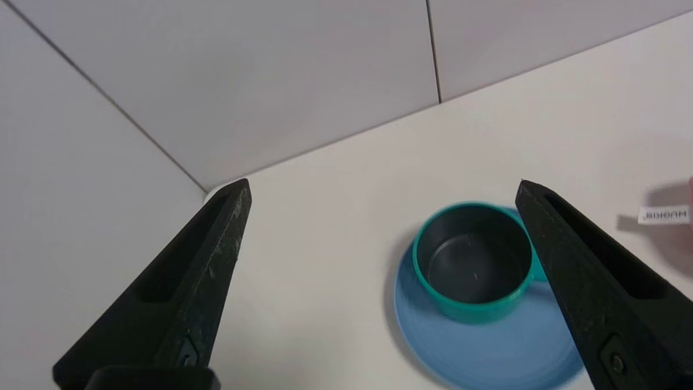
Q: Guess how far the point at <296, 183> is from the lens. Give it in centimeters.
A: 57.3 centimeters from the camera.
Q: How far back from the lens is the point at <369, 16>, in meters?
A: It's roughly 0.450 meters from the lens.
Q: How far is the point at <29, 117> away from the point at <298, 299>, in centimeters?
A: Around 32.9 centimeters, point to point.
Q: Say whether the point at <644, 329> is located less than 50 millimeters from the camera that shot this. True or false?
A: false
